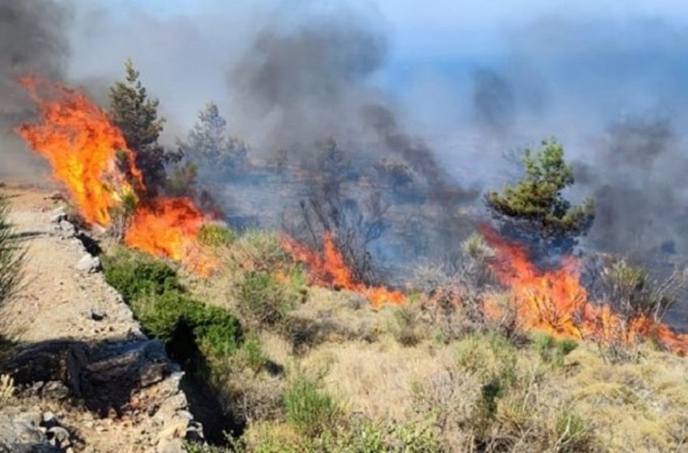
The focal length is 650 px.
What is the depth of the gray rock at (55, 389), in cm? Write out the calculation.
Endpoints: (42, 387), (69, 393)
True size ≈ 30.5 cm
Size in the image = √((69 - 42)² + (393 - 387)²) = 28 px
Depth = focal length × true size / size in the image = 650 × 30.5 / 28 = 708.0 cm
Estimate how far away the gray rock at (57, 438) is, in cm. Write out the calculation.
Endpoints: (46, 434), (70, 434)
True size ≈ 23.6 cm
Size in the image = 70 - 46 = 24 px
Depth = focal length × true size / size in the image = 650 × 23.6 / 24 = 639.2 cm
